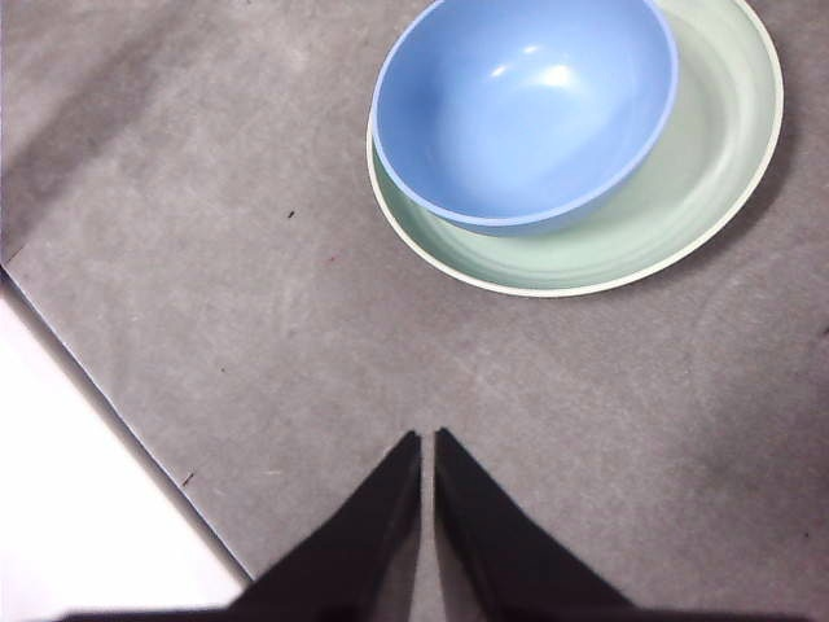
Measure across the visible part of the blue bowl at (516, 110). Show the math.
True size: about 13.1 cm
Edge pixels: (372, 117), (667, 117)
Apparent size = 667 - 372 = 295 px
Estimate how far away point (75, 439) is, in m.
0.340
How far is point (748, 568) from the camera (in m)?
0.228
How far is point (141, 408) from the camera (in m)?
0.334
